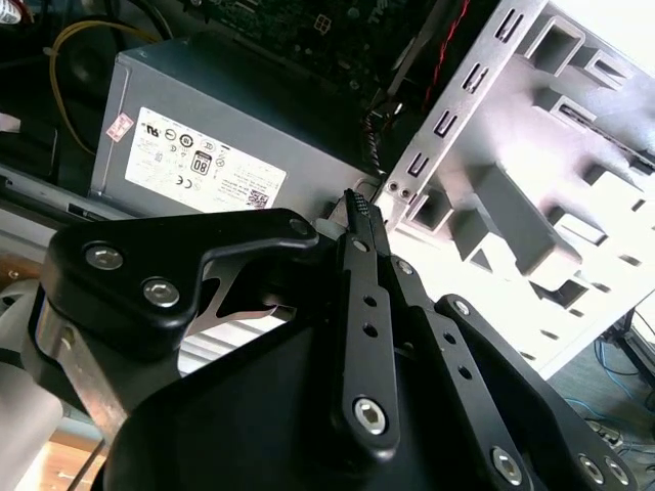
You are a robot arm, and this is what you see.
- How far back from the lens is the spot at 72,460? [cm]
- 80.1 centimetres
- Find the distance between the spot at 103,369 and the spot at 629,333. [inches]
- 56.0 inches
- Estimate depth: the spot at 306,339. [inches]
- 3.4 inches
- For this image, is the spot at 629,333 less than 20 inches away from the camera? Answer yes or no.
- No
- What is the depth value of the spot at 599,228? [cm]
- 38.6 centimetres
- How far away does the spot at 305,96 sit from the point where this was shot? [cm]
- 28.3 centimetres
